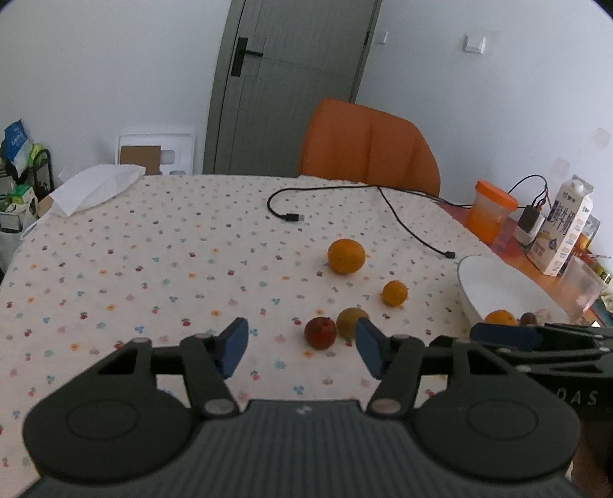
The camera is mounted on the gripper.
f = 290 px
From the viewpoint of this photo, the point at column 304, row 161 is 64.0 centimeters away.
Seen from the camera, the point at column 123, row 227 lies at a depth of 27.7 centimeters.
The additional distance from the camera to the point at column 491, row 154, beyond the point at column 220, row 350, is 75.6 centimeters.
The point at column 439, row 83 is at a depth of 101.4 centimeters.
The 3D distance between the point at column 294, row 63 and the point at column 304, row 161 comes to 114.9 centimeters.
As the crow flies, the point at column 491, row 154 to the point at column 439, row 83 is 44.4 centimeters.
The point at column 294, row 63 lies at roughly 137.3 centimeters from the camera.
